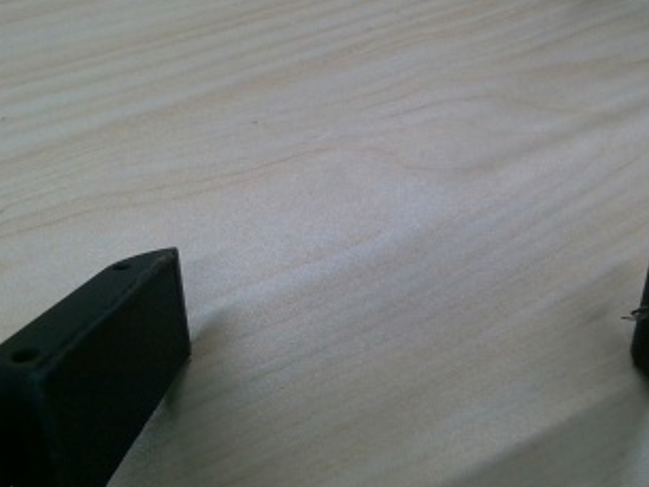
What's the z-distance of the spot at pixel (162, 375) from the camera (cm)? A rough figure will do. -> 8 cm
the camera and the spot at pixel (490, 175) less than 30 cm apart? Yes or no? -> yes
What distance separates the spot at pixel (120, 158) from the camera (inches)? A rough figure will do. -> 5 in
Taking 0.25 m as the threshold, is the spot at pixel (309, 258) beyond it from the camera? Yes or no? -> no
